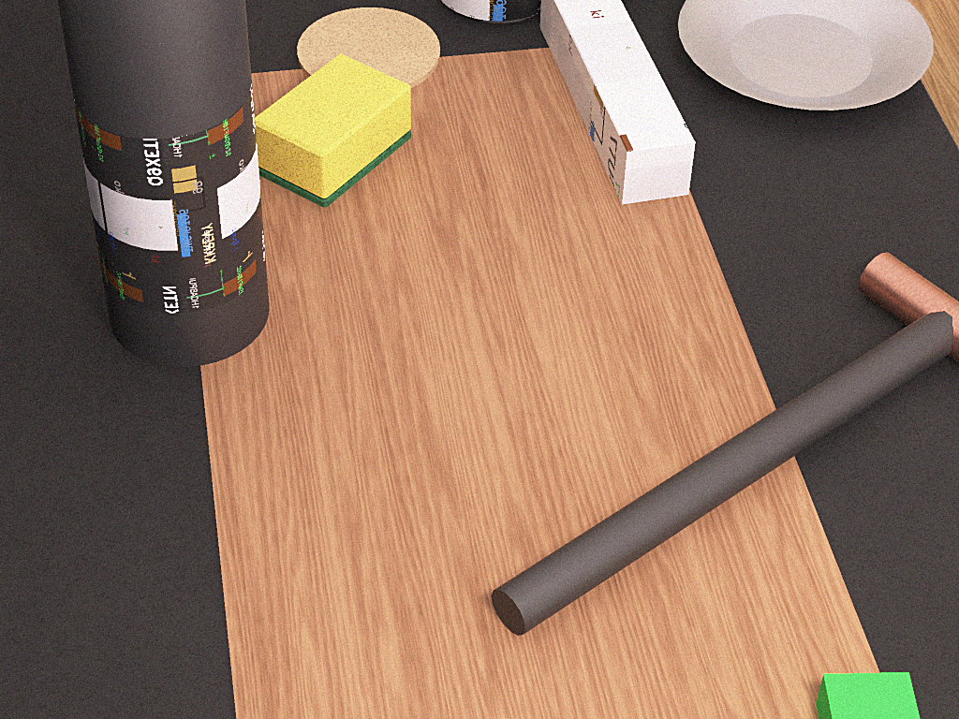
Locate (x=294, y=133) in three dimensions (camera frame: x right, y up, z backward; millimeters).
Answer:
(-107, 131, -1101)

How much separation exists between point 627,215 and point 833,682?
357mm

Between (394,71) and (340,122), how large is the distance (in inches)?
4.35

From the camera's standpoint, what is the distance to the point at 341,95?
3.701ft

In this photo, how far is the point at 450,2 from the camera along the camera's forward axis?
49.30 inches

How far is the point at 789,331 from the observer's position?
105.2 cm

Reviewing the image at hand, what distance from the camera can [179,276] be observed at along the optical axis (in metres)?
0.97

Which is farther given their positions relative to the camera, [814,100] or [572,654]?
[814,100]

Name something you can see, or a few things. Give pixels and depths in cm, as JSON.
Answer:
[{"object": "plate", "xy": [808, 49], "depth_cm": 123.5}, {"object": "sponge", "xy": [332, 129], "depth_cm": 110.4}]

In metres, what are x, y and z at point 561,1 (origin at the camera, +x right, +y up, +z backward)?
(0.052, 0.226, -1.201)

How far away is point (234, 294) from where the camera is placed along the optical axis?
100.1cm

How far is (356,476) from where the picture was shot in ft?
3.18

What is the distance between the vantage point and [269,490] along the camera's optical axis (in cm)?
96.1

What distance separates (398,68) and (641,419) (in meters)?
0.33

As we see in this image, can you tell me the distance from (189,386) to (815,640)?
354 millimetres

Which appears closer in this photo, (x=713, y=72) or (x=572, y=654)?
(x=572, y=654)

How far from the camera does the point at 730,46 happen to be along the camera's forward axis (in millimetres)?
1235

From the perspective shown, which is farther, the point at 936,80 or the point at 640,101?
the point at 936,80
